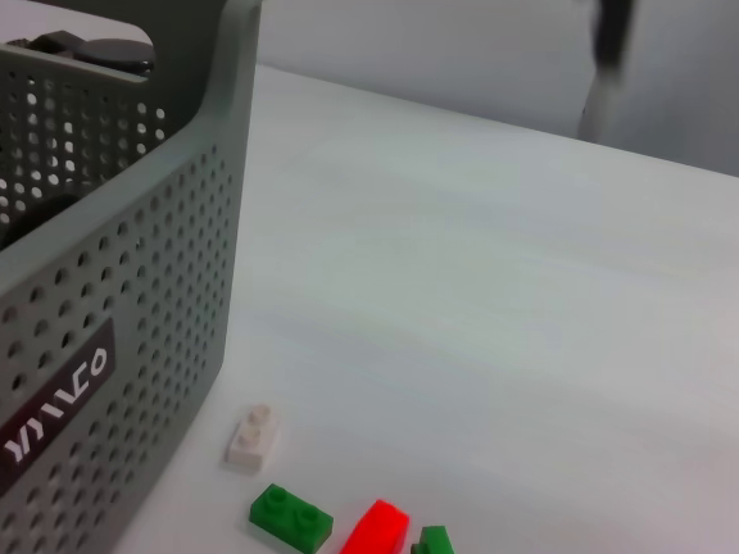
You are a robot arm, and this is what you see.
Is the spot at (489, 116) in excess of 400 mm from the lens? True or false? -> True.
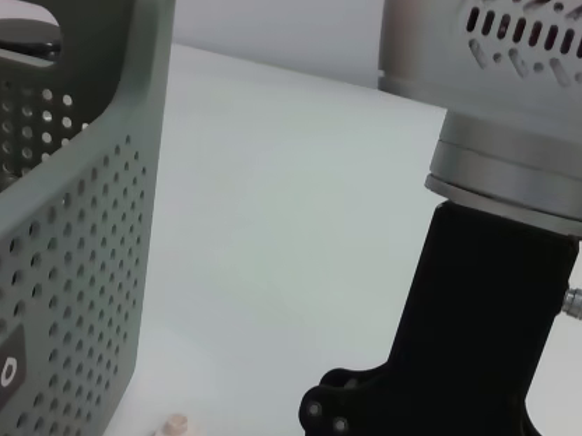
Is the spot at (148, 6) in excess of 600 mm from the lens? True or false? -> False.
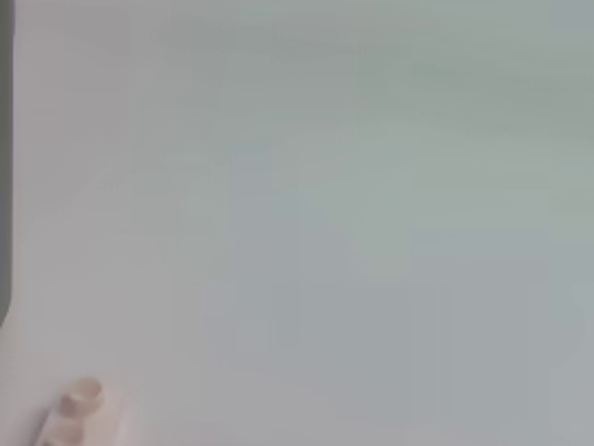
Is the white block at (73, 438) in excess of 200 mm from the lens? True or false? -> True.
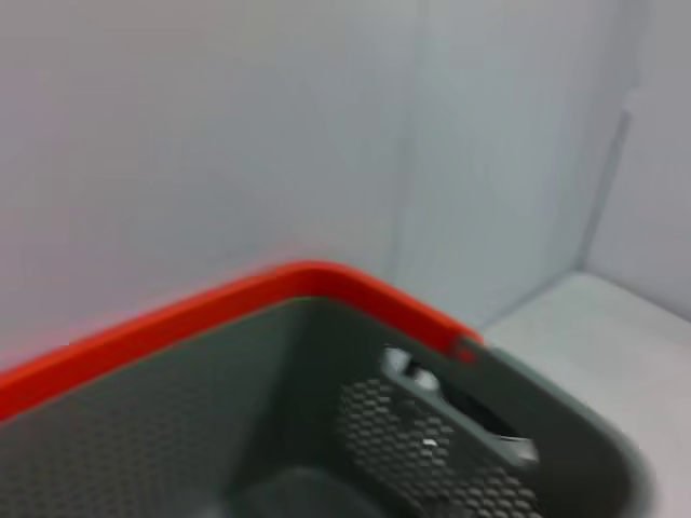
Is the pale grey wall at (194, 140) in excess of 700 mm from the lens? True or false? -> False.
